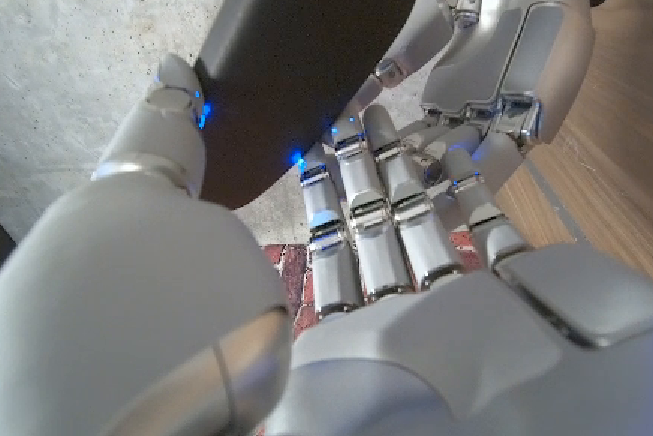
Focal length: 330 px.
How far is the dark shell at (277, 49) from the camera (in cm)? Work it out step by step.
Actual size ≈ 5.2 cm
Endpoints: (216, 19), (356, 90)
Apparent size = √((356 - 216)² + (90 - 19)²) = 157 px
Depth = focal length × actual size / apparent size = 330 × 5.2 / 157 = 10.9 cm
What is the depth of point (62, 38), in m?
1.017
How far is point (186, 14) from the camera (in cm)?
86.3
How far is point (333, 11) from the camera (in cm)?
10.7
